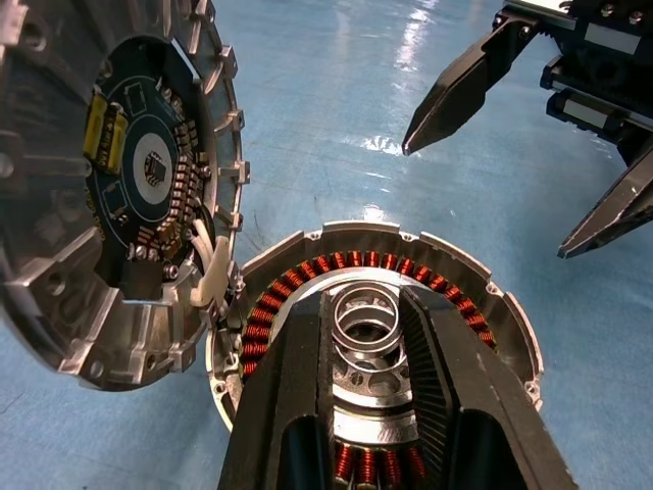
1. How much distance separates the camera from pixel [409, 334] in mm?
90 mm
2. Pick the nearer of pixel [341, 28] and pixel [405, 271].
Pixel [405, 271]
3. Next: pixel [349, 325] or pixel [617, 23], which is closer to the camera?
Pixel [349, 325]
